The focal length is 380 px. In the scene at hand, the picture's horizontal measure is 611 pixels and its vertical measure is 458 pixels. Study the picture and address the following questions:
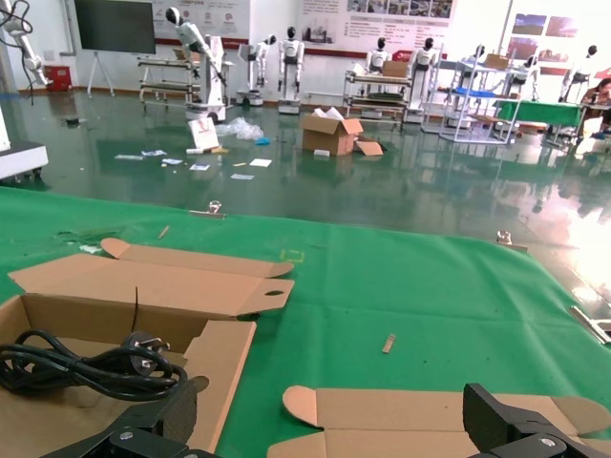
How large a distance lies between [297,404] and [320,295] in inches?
7.78

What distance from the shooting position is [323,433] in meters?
0.325

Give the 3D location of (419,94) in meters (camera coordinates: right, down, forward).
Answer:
(1.644, -2.008, 5.470)

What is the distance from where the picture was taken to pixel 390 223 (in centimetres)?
275.0

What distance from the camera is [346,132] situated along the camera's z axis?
4.089m

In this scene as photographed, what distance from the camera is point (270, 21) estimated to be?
5.541m

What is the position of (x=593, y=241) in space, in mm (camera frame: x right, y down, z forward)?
(2064, 75, 2671)

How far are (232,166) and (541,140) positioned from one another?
15.580 feet

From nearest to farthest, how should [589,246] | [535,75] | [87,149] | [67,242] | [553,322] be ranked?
[553,322] → [67,242] → [589,246] → [87,149] → [535,75]

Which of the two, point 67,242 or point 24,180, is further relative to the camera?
point 24,180

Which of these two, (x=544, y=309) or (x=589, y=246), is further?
(x=589, y=246)

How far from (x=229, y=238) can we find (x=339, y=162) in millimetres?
3384

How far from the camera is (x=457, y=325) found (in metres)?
0.488

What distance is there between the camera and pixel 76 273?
476 millimetres

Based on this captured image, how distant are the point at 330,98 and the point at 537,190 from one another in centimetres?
332.7

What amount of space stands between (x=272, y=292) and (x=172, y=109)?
5949 mm

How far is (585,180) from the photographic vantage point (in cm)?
401.2

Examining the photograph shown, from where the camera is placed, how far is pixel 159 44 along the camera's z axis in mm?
5673

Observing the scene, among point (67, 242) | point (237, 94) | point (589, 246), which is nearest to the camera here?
point (67, 242)

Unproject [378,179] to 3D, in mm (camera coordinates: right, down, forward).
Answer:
(675, -493, 3567)

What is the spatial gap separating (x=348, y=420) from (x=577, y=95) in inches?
240.99

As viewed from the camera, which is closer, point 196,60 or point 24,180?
point 24,180

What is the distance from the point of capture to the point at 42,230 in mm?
640
